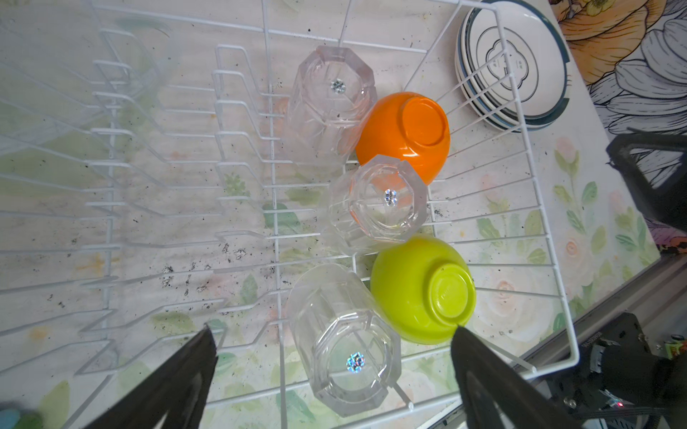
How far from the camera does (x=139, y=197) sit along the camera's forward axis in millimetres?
246

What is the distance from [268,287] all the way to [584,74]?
0.741 meters

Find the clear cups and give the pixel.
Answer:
(353, 356)

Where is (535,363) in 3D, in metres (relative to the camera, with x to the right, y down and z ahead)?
(0.271, 0.198, 0.325)

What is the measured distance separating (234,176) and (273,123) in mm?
77

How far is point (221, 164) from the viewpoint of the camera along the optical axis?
0.268m

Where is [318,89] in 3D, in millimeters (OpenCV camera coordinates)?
(-13, -86, 189)

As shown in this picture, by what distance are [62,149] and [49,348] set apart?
6.75 inches

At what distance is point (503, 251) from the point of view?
346 millimetres

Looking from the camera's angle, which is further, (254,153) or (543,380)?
(543,380)

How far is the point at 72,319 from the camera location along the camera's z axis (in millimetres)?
216

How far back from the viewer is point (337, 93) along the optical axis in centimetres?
19.4

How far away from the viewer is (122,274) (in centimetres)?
23.1

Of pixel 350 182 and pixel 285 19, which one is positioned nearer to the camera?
pixel 350 182

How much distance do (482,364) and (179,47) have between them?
37.8 cm

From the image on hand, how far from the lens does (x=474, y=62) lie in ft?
1.137

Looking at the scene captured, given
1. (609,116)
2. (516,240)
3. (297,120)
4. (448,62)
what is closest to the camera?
(297,120)

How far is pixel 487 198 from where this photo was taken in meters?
0.355
